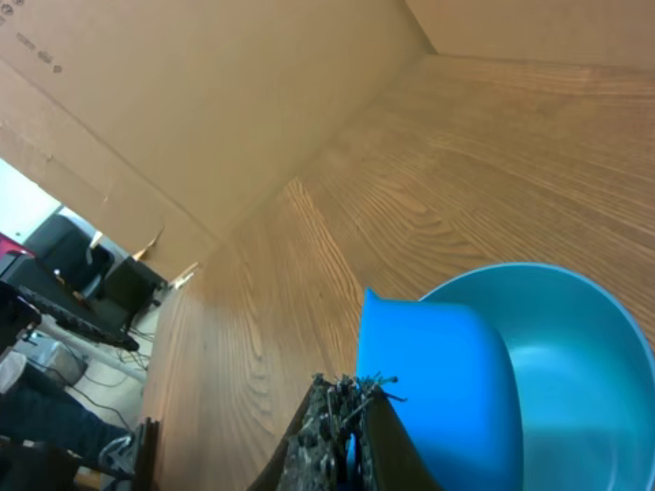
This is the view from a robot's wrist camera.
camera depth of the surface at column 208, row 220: 101.3 centimetres
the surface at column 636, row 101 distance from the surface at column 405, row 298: 29.7 centimetres
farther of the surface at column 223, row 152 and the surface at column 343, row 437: The surface at column 223, row 152
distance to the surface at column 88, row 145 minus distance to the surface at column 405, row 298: 45.1 centimetres
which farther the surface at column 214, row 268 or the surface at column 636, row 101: The surface at column 214, row 268
